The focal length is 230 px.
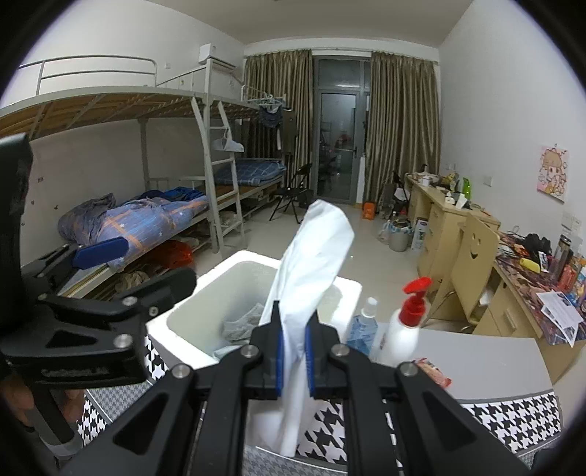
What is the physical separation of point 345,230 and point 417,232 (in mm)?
2437

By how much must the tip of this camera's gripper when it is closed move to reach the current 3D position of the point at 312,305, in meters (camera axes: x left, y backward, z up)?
(-0.008, 0.021, 0.009)

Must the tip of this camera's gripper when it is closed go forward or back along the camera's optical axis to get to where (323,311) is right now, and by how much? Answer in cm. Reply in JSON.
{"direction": "forward", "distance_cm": 13.5}

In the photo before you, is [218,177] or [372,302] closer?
[372,302]

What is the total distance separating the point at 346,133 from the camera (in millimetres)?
3294

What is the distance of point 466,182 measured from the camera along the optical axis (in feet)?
5.829

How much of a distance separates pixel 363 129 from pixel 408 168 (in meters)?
0.970

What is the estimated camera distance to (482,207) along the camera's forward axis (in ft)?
4.978

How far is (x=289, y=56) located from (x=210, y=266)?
139.90 inches

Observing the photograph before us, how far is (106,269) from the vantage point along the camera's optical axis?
3.207ft

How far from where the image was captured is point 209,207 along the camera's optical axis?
6.236ft

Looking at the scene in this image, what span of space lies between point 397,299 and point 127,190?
277.4 cm

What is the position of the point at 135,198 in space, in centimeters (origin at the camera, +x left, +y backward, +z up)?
(167.5, -190.5, 53.8)

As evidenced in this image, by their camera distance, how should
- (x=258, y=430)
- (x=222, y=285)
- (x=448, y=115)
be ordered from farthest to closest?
(x=448, y=115), (x=222, y=285), (x=258, y=430)

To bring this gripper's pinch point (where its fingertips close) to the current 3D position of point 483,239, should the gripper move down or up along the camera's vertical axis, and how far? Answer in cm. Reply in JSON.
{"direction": "up", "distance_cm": 8.2}

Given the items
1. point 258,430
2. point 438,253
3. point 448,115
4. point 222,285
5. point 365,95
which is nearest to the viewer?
point 258,430

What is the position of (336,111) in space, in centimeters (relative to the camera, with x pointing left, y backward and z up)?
(-71.2, -317.5, 229.7)

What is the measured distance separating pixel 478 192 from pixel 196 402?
2490mm

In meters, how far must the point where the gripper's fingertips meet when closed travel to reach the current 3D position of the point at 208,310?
0.162

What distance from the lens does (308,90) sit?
2.961 metres

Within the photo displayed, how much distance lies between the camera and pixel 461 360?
293 millimetres

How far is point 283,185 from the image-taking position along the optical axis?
12.171 ft

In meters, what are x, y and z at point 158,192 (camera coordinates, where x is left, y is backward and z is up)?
(1.371, -1.931, 0.583)

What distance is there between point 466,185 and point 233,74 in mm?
3851

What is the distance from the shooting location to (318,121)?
3.301 m

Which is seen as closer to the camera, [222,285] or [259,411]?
[259,411]

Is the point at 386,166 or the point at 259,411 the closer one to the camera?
the point at 259,411
